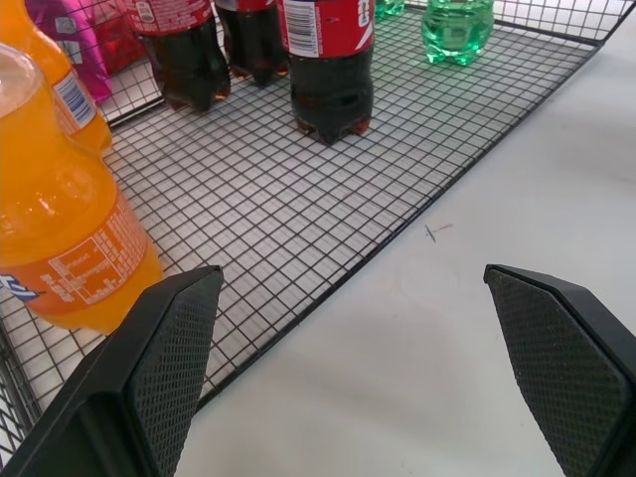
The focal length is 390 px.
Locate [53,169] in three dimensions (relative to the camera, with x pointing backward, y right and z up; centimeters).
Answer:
(-14.6, -10.0, 2.6)

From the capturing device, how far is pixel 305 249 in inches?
8.98

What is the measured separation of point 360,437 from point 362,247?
0.330 ft

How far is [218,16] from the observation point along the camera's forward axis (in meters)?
0.32

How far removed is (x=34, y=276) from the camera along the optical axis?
0.16 m

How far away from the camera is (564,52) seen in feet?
1.14

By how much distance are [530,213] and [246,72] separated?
0.26m

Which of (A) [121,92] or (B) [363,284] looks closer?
(B) [363,284]

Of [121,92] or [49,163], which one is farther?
[121,92]

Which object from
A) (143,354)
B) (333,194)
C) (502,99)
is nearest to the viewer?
(143,354)

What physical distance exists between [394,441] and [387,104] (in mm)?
256

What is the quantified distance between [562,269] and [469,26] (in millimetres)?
231

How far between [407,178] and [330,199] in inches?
2.11

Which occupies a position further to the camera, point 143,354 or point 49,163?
point 49,163

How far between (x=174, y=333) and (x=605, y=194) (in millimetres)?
259

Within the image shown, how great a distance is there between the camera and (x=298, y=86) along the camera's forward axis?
0.864ft

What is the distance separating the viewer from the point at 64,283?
166 millimetres

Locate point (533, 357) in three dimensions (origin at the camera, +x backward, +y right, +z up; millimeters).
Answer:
(-84, 46, -25)

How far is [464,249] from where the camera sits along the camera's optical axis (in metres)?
0.21

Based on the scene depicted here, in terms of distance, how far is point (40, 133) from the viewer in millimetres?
140

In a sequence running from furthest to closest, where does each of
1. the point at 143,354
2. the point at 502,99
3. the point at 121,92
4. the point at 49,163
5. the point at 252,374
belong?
the point at 121,92
the point at 502,99
the point at 252,374
the point at 49,163
the point at 143,354

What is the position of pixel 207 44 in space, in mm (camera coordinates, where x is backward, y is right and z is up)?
(-299, -85, 150)

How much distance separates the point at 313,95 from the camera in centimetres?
26.1
